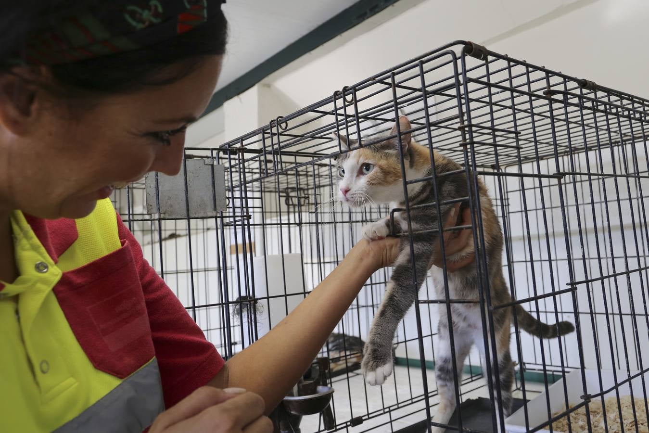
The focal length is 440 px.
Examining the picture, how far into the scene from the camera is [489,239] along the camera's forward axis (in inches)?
41.0

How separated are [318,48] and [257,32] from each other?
39cm

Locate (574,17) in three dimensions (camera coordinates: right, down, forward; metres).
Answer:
(0.95, -0.76, 1.66)

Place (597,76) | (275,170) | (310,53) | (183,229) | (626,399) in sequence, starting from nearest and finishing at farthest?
(275,170) < (626,399) < (597,76) < (310,53) < (183,229)

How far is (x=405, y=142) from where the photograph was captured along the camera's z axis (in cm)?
100

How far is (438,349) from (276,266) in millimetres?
652

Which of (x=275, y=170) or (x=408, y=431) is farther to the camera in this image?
(x=408, y=431)

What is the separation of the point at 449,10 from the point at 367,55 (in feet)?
1.73

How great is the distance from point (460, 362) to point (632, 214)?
2.01 ft

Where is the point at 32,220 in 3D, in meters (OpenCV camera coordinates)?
(-0.37, 0.00, 0.56)

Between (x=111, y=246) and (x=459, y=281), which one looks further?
(x=459, y=281)

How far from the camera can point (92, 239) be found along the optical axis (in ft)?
2.07

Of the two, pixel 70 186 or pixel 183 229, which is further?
pixel 183 229

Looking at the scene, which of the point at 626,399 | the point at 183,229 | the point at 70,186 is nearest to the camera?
the point at 70,186

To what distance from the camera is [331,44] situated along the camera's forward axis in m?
2.41

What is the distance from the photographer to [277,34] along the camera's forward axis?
258 cm

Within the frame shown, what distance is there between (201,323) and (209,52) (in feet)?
12.9

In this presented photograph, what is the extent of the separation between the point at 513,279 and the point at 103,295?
60cm

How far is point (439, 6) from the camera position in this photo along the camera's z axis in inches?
73.7

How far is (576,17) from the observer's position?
166 centimetres

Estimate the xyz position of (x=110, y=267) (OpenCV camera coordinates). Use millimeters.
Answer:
(-306, 73, 622)

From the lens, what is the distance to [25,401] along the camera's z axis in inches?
19.2

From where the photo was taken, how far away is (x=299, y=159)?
2.49m
